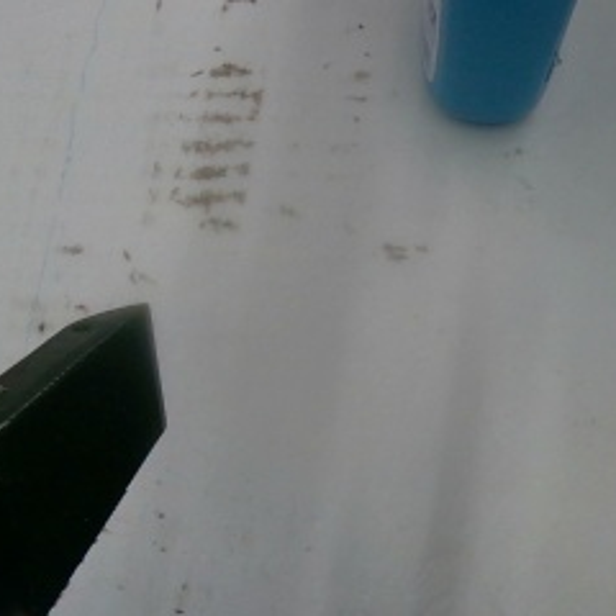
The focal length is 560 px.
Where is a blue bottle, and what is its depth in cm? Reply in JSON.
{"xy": [491, 39], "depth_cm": 17.2}
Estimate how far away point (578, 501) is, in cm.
18.6
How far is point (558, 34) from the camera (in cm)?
17.3
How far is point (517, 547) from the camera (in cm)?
18.5
